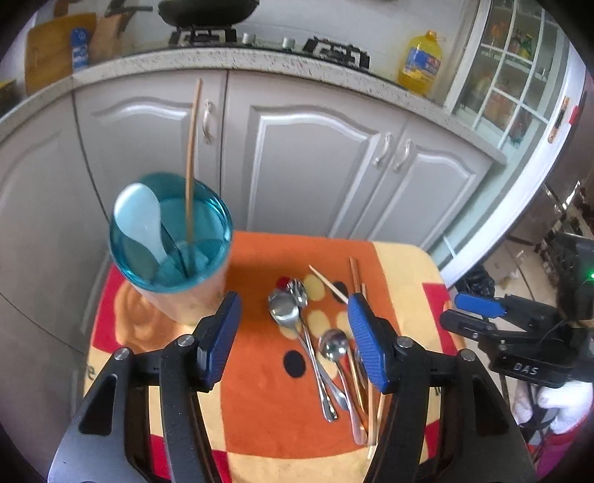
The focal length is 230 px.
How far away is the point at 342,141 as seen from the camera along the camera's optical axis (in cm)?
52.7

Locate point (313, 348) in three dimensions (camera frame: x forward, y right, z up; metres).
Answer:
(0.266, 0.025, -0.132)

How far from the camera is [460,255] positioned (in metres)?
0.78

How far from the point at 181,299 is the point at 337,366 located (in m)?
0.20

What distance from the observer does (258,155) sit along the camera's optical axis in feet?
1.79

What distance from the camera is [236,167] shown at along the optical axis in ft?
1.85

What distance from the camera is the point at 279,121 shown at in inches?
18.84

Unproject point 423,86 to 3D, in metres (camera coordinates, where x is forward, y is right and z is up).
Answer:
(0.712, 0.571, 0.694)

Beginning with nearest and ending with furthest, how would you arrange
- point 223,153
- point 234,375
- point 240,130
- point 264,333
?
1. point 234,375
2. point 264,333
3. point 240,130
4. point 223,153

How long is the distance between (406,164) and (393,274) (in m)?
0.39

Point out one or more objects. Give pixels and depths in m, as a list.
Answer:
- pale spoon (139, 218): 0.188 m
- cup (174, 260): 0.218 m

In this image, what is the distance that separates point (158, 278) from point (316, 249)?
0.814ft

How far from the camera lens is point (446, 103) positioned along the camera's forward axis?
2.556ft

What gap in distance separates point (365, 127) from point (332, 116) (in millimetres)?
90

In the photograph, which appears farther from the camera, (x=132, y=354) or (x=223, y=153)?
(x=223, y=153)

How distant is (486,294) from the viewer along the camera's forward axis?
0.78 metres

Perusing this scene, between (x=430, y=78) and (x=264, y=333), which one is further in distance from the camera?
(x=430, y=78)

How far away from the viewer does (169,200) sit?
8.78 inches
